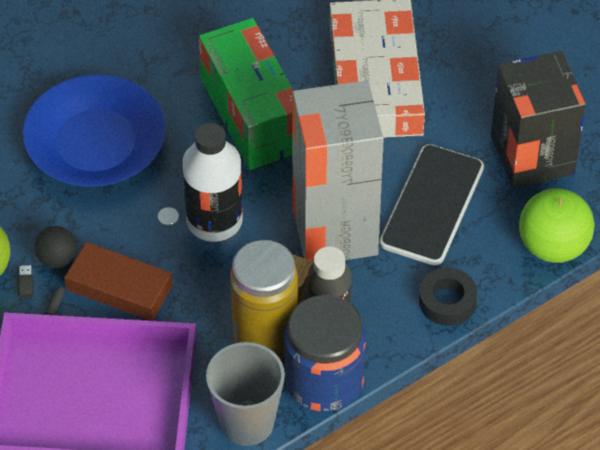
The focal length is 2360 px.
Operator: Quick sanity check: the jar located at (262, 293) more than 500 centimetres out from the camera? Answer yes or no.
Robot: no
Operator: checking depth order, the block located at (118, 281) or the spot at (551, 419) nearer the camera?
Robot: block located at (118, 281)
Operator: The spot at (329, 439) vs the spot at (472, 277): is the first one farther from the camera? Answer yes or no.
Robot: yes
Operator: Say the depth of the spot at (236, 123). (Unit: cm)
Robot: 245
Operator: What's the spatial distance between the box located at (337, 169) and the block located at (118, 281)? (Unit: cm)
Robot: 26
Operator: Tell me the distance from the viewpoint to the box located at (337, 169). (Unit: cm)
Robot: 227
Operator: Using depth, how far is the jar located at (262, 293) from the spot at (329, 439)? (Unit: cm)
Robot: 95
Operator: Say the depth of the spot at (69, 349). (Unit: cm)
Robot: 233
